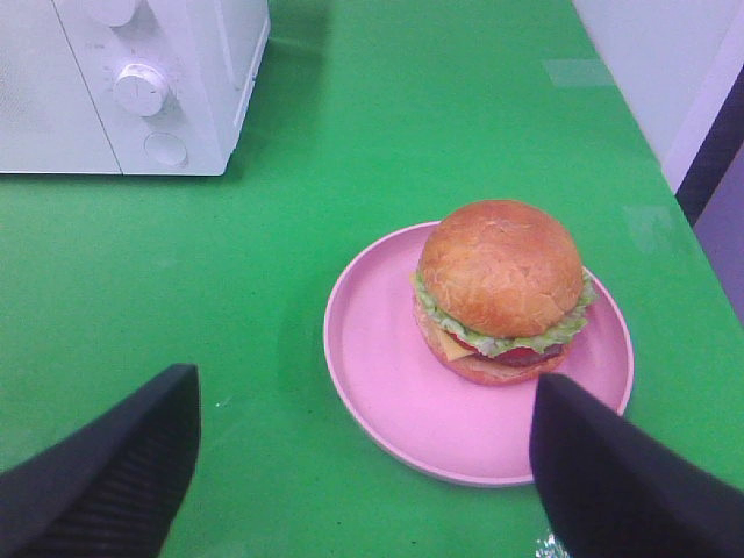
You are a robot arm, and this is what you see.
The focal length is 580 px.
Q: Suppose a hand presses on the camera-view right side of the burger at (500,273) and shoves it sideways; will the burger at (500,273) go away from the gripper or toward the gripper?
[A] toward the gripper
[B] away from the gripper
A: [A]
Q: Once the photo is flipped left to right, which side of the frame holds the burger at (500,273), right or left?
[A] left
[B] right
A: [A]
